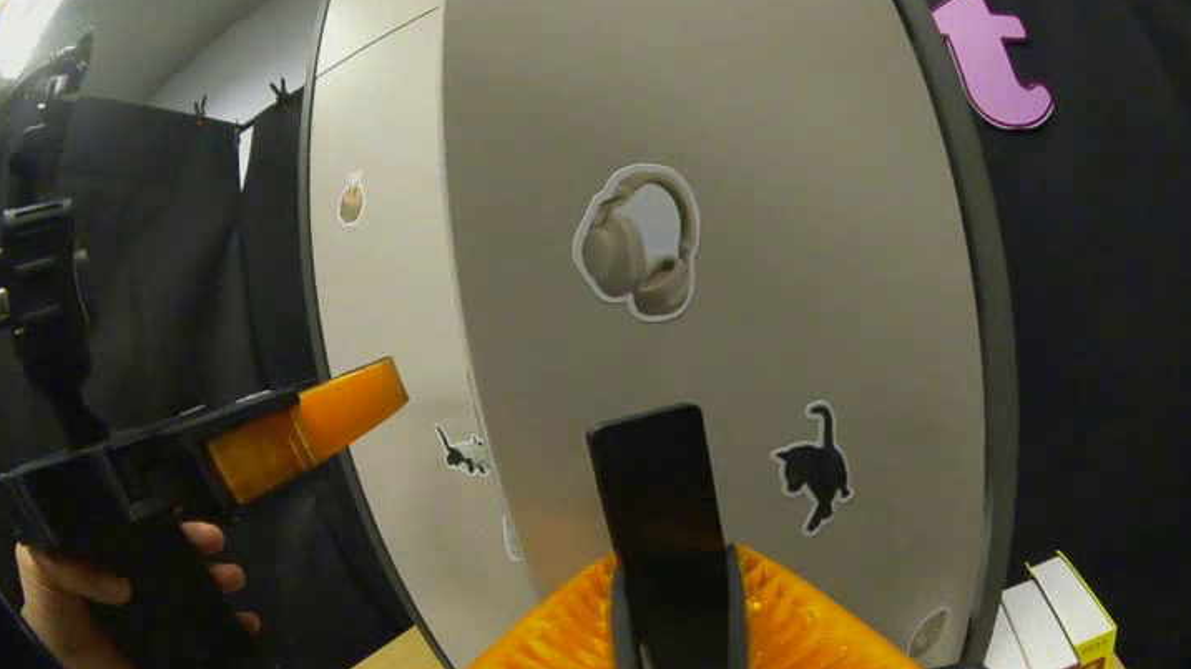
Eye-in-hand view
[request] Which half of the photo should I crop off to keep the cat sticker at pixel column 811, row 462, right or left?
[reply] left
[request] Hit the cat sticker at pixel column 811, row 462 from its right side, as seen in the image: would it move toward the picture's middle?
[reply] yes
